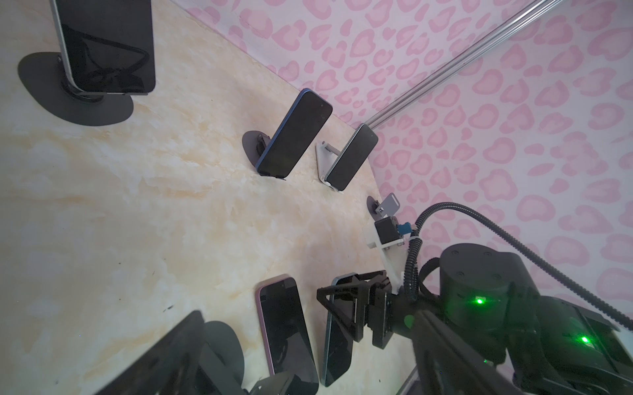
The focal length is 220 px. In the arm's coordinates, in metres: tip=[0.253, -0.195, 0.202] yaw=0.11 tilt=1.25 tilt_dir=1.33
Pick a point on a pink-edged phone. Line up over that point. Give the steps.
Pink-edged phone: at (284, 331)
Spot straight below the gripper: (151, 351)
Gap right in the image ≈ 0.149 m
Gap up in the image ≈ 0.027 m
Image right, in the arm's axes = (cos(yaw), sin(yaw)) = (cos(0.11), sin(0.11)) = (0.994, 0.110)
Image up, in the arm's axes = (-sin(yaw), cos(yaw)) = (-0.110, 0.994)
Move = gap right * image right + gap up * image up = 0.149 * (0.994, 0.110) + 0.027 * (-0.110, 0.994) = (0.145, 0.043) m
Target = tip + move = (0.253, -0.195) + (0.145, 0.043) = (0.398, -0.152) m
Distance to move = sqrt(0.145^2 + 0.043^2) = 0.151 m
Lined up before the move (within 0.02 m)? 0.151 >= 0.02, so no
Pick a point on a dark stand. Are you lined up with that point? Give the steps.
Dark stand: at (256, 140)
Spot straight below the gripper: (151, 351)
Gap right in the image ≈ 0.056 m
Gap up in the image ≈ 0.310 m
Image right, in the arm's axes = (cos(yaw), sin(yaw)) = (cos(0.11), sin(0.11)) = (0.994, 0.110)
Image up, in the arm's axes = (-sin(yaw), cos(yaw)) = (-0.110, 0.994)
Move = gap right * image right + gap up * image up = 0.056 * (0.994, 0.110) + 0.310 * (-0.110, 0.994) = (0.022, 0.314) m
Target = tip + move = (0.253, -0.195) + (0.022, 0.314) = (0.275, 0.119) m
Distance to move = sqrt(0.022^2 + 0.314^2) = 0.315 m
Lined up (within 0.02 m)? 0.315 >= 0.02, so no
